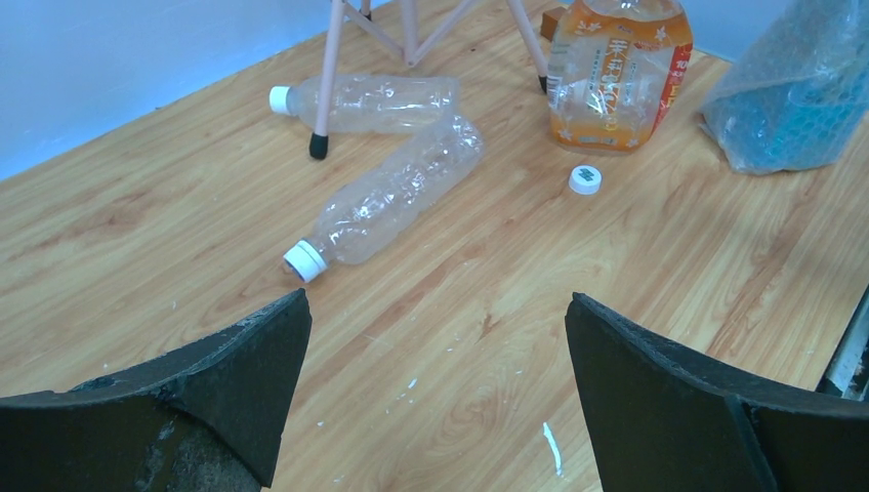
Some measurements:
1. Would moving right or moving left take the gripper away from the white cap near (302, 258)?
right
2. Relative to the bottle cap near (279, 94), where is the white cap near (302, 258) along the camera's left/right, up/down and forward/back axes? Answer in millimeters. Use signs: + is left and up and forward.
[-70, -178, -136]
